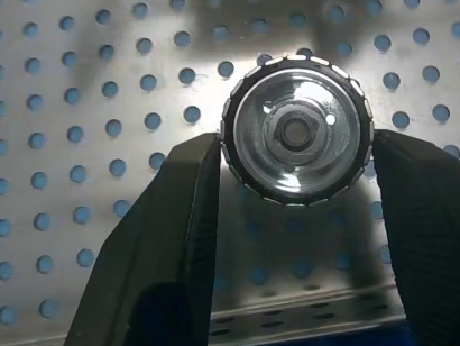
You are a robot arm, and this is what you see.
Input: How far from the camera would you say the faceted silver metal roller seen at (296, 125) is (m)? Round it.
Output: Close to 0.11 meters.
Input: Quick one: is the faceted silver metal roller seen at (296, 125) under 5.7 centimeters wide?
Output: yes
